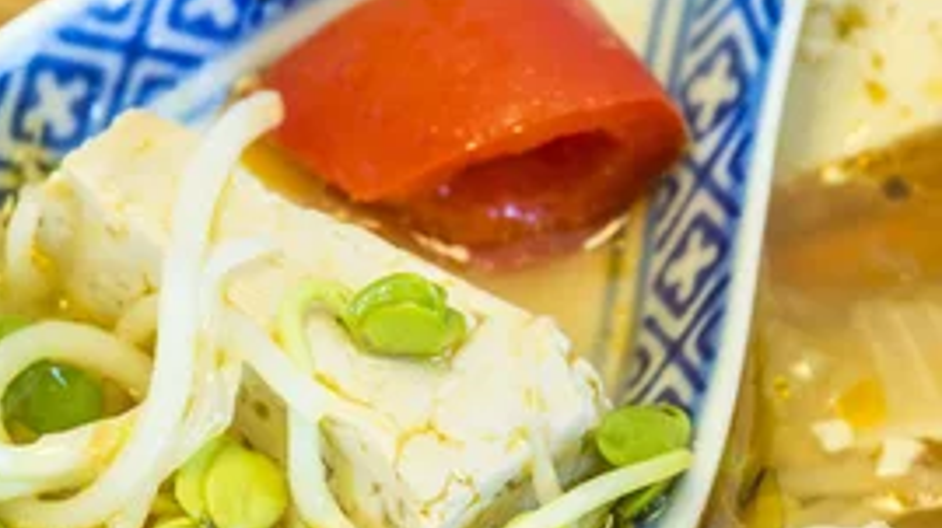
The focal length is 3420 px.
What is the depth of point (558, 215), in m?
0.20
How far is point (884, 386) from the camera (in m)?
0.19
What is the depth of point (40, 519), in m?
0.17
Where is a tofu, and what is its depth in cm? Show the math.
Pixel: (404, 407)
Opposite edges: (68, 162), (572, 470)
Span in pixels = sqrt((572 - 68)**2 + (470 - 162)**2) = 591 px
Real span ~ 2.9 cm
Distance from the camera = focal length * real span / span in pixels = 3420 * 2.9 / 591 = 16.8 cm
